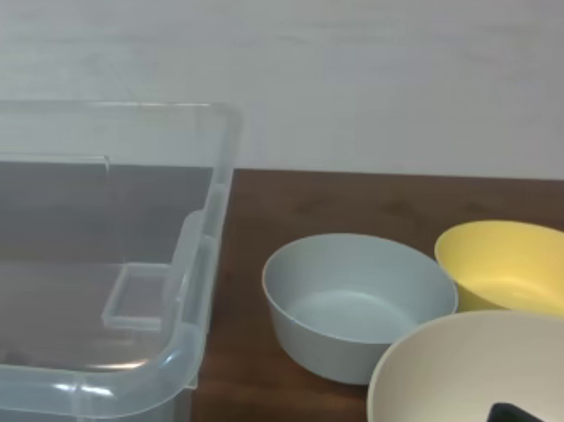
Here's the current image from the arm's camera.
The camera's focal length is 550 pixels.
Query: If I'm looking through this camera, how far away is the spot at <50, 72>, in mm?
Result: 552 mm
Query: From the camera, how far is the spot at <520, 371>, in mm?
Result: 303 mm
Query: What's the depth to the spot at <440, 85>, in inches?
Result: 22.4 in
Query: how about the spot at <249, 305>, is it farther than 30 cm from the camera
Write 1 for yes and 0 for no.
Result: 1
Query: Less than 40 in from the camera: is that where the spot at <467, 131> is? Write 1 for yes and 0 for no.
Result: 1
